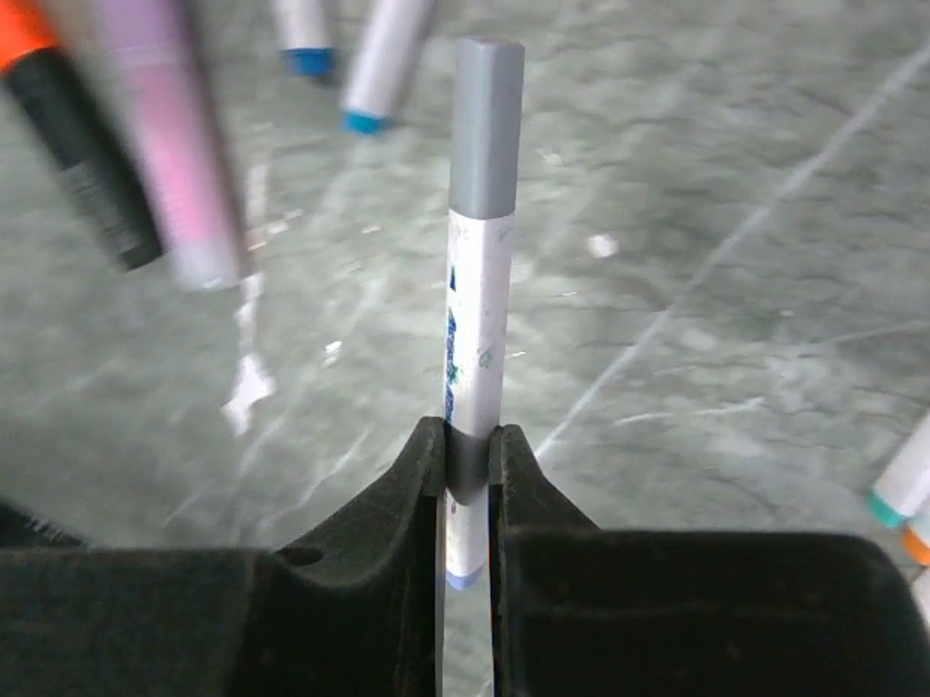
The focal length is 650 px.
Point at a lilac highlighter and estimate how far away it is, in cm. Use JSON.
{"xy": [176, 173], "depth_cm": 20.9}
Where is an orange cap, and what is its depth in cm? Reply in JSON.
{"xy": [12, 36], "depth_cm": 20.9}
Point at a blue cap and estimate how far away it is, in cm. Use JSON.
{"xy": [312, 60], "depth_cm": 19.0}
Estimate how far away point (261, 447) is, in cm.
26.4
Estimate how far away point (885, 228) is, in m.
0.168
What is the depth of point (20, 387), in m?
0.297
